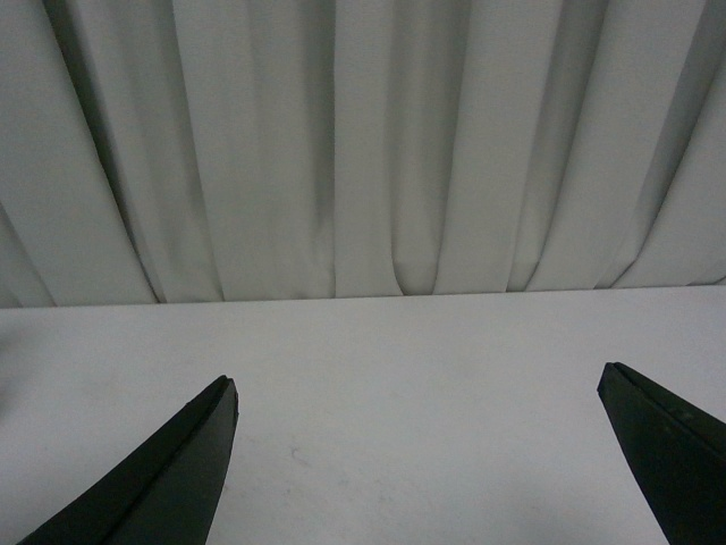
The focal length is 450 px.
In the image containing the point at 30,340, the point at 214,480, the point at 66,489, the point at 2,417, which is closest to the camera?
the point at 214,480

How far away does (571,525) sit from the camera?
34.0cm

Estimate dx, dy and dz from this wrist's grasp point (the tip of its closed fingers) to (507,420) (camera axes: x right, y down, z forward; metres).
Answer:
(0.130, 0.114, 0.330)

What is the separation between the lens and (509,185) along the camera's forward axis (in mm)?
501

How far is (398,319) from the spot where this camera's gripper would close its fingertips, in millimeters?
476

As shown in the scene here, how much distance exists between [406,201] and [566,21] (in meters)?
0.23

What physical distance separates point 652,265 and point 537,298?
15.8 cm

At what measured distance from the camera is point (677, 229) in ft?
1.82

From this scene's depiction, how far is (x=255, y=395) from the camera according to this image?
0.46 m

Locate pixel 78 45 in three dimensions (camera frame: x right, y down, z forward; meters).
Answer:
(-0.285, -0.232, 0.448)

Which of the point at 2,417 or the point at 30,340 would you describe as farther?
the point at 30,340

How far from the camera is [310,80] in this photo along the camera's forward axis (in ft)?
1.48

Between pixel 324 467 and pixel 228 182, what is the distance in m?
0.31

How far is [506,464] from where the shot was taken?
15.25 inches

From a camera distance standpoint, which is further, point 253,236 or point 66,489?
point 253,236

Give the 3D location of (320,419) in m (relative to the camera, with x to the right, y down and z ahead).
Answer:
(-0.041, 0.136, 0.435)

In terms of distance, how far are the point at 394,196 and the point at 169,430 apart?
46.4 centimetres

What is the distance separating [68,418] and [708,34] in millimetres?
724

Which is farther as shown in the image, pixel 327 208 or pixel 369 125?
pixel 327 208

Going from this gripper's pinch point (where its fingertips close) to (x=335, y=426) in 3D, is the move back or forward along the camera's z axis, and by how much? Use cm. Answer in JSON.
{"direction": "forward", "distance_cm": 32.7}

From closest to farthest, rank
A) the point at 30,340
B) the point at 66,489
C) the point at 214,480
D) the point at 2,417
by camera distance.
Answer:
1. the point at 214,480
2. the point at 66,489
3. the point at 2,417
4. the point at 30,340

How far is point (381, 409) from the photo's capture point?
44.5cm

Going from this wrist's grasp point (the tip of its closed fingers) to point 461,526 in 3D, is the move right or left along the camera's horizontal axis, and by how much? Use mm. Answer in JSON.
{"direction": "right", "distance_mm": 66}

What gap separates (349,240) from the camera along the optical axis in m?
0.55

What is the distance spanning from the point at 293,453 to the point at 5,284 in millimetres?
474

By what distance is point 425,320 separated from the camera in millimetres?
571

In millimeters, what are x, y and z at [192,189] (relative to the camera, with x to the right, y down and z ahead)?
(-198, -103, 522)
